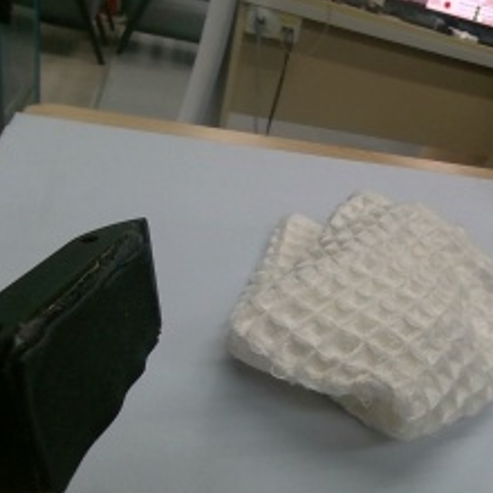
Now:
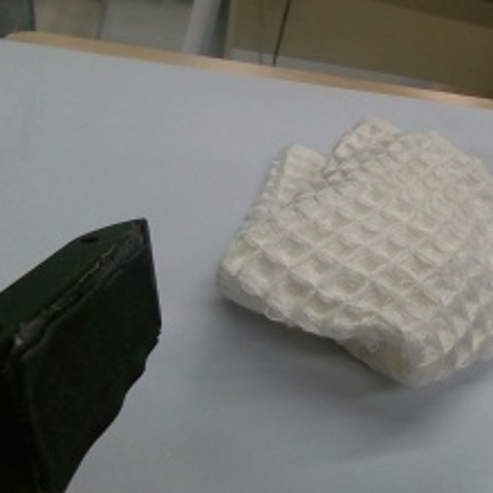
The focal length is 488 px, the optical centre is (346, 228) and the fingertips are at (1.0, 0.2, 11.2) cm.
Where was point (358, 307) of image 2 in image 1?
[353, 366]
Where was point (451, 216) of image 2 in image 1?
[436, 282]
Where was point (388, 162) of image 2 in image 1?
[380, 232]
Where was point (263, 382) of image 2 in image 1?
[266, 436]
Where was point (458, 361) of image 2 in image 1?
[444, 416]
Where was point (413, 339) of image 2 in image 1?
[402, 395]
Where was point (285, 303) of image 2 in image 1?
[288, 362]
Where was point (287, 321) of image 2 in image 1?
[290, 379]
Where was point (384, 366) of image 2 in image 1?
[376, 421]
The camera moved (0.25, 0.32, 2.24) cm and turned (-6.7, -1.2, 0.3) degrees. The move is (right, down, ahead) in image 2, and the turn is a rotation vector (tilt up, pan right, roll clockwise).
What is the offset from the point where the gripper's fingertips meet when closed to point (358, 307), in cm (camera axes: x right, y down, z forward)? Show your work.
Match in image 1: (353, 366)
Lens distortion: small
Without the rotation = (353, 366) rotated by (6.7, 1.2, -0.3) degrees = (363, 306)
Disparity in x = 363 - 358 = 5 px, too small to triangulate
Depth by eye ≈ 14.8 cm
Right of the camera = (x - centre x) · depth / focal length = (358 - 346) · 14.8 / 488 = 0.4 cm
Down from the camera = (y - centre y) · depth / focal length = (307 - 228) · 14.8 / 488 = 2.4 cm
Offset = (right, down, depth) - fingertips = (0.4, 2.4, 14.8) - (1.0, 0.2, 11.2) = (-0.6, 2.2, 3.6) cm
Between the fingers? no
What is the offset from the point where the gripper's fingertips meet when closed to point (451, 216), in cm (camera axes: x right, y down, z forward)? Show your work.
Match in image 1: (436, 282)
Lens distortion: small
Without the rotation = (436, 282) rotated by (6.7, 1.2, -0.3) degrees = (446, 224)
Disparity in y = 224 - 216 = 8 px, too small to triangulate
Depth by eye ≈ 20.2 cm
Right of the camera = (x - centre x) · depth / focal length = (451 - 346) · 20.2 / 488 = 4.3 cm
Down from the camera = (y - centre y) · depth / focal length = (216 - 228) · 20.2 / 488 = -0.5 cm
Offset = (right, down, depth) - fingertips = (4.3, -0.5, 20.2) - (1.0, 0.2, 11.2) = (3.3, -0.7, 9.0) cm
Between the fingers? no
